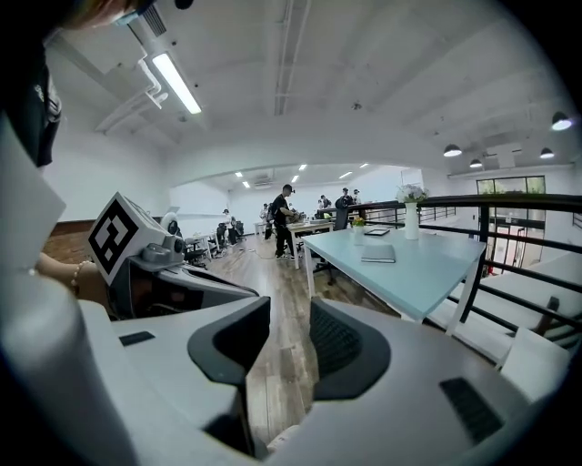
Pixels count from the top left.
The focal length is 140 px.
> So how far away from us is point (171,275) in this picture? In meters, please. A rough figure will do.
0.11 m
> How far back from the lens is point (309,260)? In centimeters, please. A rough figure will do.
136 cm
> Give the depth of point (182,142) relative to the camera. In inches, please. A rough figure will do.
98 in
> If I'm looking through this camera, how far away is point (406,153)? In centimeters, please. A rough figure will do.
289 cm
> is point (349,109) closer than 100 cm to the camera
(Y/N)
N
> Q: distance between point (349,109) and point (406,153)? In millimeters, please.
1997 mm
